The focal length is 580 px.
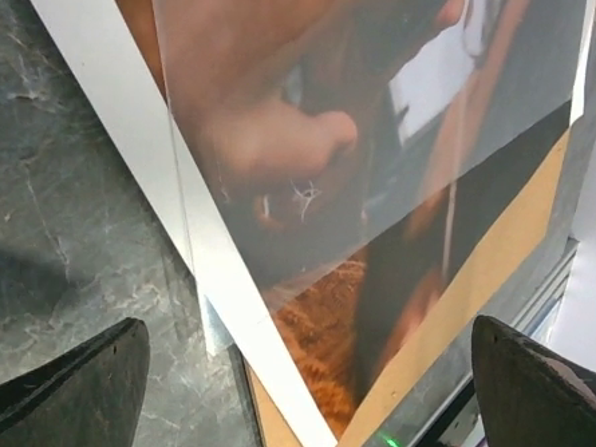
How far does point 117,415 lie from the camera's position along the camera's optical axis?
0.12m

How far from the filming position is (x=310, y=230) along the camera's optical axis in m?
0.21

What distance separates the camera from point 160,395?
0.603ft

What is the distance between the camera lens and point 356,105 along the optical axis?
20.1 centimetres

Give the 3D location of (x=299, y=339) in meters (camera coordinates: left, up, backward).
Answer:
(-0.001, -0.046, -0.229)

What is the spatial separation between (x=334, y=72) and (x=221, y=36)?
50mm

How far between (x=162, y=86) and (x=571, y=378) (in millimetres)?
107

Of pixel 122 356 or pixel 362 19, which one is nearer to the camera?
pixel 122 356

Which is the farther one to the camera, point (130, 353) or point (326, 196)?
point (326, 196)

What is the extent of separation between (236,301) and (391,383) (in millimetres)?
167

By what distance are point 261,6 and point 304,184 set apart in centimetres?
6.2

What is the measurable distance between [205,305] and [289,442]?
10.8 centimetres

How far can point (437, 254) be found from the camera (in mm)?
303

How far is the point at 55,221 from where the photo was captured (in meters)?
0.13

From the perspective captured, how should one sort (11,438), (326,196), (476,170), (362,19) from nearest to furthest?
(11,438) < (362,19) < (326,196) < (476,170)

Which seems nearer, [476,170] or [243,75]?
[243,75]

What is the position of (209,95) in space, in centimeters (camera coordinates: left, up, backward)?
(2.2, 3.2, -15.0)

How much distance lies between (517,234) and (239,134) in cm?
29.4

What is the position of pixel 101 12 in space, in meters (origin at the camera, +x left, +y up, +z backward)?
(0.040, 0.043, -0.121)

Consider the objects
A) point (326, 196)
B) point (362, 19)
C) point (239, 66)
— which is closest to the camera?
point (239, 66)

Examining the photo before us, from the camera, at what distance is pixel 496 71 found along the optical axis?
0.904 feet

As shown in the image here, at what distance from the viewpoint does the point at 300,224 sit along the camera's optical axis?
0.20 m

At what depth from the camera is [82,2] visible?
0.386ft
